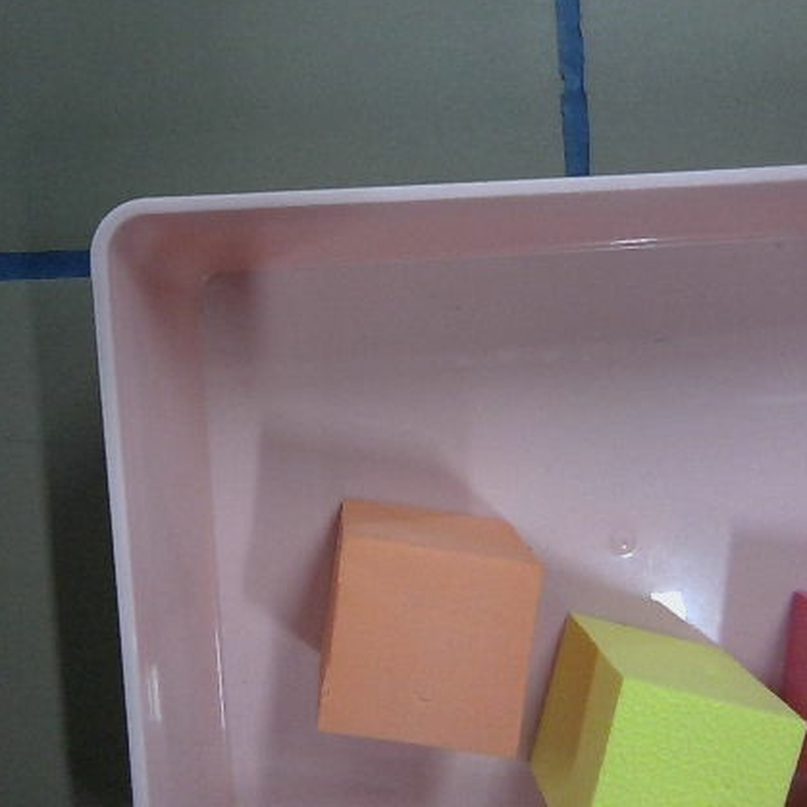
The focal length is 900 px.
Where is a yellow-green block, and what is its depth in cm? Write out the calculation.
Location: (655, 719)
Opposite edges: (545, 706), (795, 763)
Size in pixels = √((795 - 545)² + (763 - 706)²) = 256 px
Physical size ≈ 8.5 cm
Depth = focal length · physical size / size in pixels = 900 · 8.5 / 256 = 29.9 cm
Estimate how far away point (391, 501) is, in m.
0.335
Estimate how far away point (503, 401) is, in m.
0.337
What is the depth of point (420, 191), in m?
0.236
